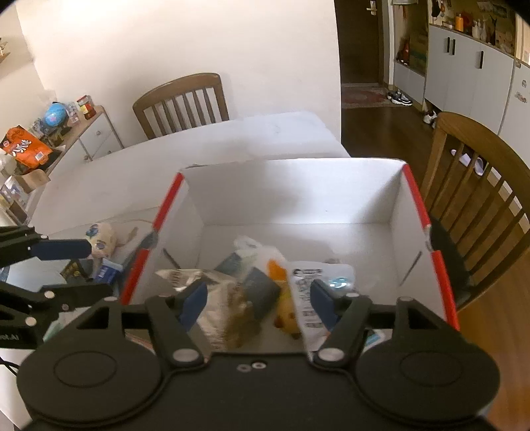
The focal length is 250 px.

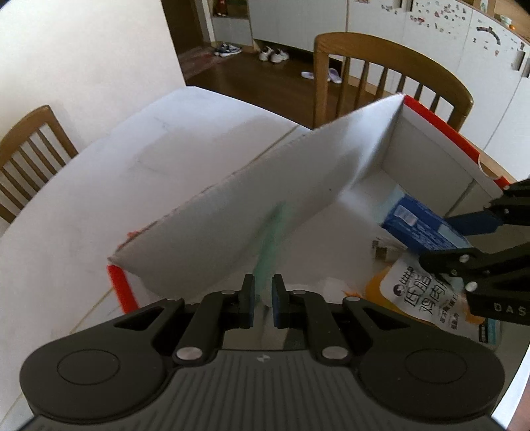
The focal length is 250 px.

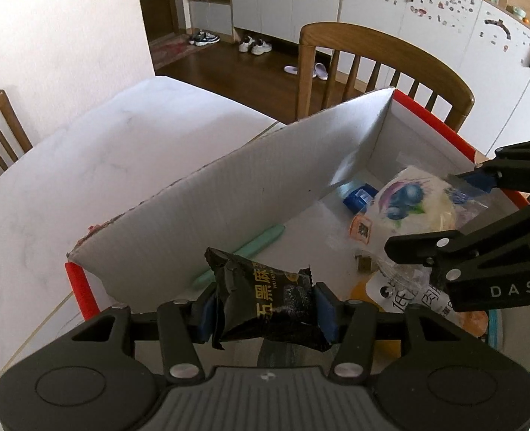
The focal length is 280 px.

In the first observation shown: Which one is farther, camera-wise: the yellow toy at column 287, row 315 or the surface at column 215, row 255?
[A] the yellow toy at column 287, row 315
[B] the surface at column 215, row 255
B
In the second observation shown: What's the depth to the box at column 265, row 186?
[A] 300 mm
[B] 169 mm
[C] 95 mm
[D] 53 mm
B
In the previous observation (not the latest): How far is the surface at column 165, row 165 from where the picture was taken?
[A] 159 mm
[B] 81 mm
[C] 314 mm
C
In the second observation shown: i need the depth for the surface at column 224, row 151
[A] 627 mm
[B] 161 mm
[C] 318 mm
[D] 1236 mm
C
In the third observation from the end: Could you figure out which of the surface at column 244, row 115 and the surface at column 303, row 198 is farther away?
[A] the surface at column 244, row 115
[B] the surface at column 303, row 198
A
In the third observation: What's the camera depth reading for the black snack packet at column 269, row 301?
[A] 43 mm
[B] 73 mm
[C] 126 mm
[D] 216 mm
C
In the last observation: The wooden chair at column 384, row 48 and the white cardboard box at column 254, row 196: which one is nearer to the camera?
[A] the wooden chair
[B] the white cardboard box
B
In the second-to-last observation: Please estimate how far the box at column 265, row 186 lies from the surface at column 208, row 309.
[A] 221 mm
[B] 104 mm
B
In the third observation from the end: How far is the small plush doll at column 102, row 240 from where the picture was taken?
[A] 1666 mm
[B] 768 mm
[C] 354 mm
C
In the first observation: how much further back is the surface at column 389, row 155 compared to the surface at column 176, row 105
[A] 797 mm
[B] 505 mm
B
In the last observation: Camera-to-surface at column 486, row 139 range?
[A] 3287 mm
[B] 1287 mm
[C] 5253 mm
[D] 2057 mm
B
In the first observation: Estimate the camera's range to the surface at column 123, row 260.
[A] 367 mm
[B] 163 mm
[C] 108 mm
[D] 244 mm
A
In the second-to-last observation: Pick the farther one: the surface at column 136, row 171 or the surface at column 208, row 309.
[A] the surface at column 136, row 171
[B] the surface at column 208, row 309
A
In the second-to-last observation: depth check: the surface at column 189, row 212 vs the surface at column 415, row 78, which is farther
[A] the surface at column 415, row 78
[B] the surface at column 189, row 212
A
